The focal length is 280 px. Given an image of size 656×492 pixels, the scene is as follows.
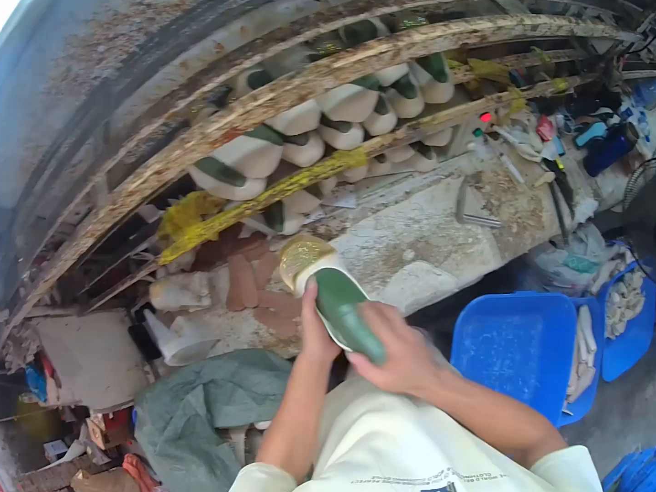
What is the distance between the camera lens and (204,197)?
1.770 ft

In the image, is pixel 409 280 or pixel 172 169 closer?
pixel 172 169

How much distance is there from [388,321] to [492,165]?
650 millimetres

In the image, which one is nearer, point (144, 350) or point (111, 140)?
point (111, 140)

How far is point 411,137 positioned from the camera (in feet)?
1.64

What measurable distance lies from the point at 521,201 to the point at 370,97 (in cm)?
58.5

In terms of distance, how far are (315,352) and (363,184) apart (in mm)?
499

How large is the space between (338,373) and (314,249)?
0.31 m

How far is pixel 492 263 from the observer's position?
68.2 cm

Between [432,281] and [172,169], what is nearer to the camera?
[172,169]

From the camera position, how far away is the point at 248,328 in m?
0.79

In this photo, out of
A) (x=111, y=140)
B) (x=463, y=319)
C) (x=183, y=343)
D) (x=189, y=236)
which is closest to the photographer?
(x=111, y=140)

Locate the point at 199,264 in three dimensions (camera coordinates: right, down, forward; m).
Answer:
(-0.414, 0.055, 0.841)

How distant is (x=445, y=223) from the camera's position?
0.71 m

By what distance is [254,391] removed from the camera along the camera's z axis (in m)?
0.62

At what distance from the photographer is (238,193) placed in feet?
1.59

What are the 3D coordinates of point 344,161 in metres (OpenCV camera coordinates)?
(0.031, -0.154, 0.496)

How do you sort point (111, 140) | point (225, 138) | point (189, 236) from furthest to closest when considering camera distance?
point (189, 236)
point (111, 140)
point (225, 138)

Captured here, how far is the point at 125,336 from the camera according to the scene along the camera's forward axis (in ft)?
2.52

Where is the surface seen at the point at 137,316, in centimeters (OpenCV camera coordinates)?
(-71.1, 25.7, 85.3)

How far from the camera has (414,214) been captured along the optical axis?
0.75 metres

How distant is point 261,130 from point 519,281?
1.31m

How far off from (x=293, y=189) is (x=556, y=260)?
0.93m
